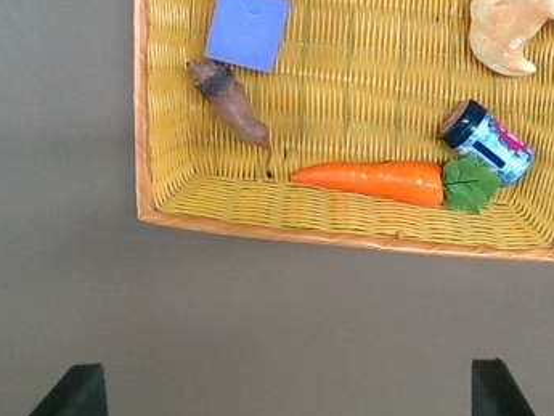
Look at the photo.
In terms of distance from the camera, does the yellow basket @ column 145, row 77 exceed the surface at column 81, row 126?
no

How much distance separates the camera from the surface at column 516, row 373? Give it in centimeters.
64.6 centimeters

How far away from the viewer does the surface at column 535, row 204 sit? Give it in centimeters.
56.7 centimeters

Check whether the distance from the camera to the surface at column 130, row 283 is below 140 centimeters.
yes

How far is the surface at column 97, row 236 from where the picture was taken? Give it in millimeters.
650 millimeters

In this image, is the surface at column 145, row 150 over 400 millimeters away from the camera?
yes

